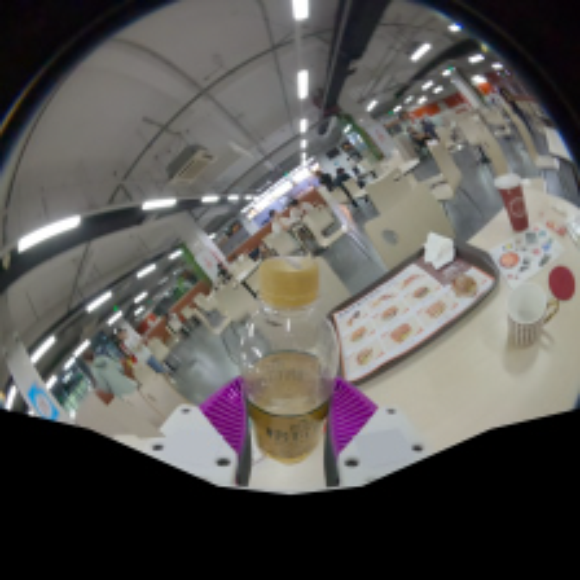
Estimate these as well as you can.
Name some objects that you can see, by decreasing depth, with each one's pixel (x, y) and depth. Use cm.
- beige chair: [283, 244], 389.0 cm
- beige chair: [234, 301], 241.8 cm
- beige chair: [394, 185], 143.1 cm
- beige chair: [444, 159], 128.8 cm
- beige chair: [332, 293], 78.2 cm
- beige chair: [418, 213], 68.9 cm
- crumpled white napkin: [438, 249], 46.5 cm
- brown serving tray: [475, 257], 35.4 cm

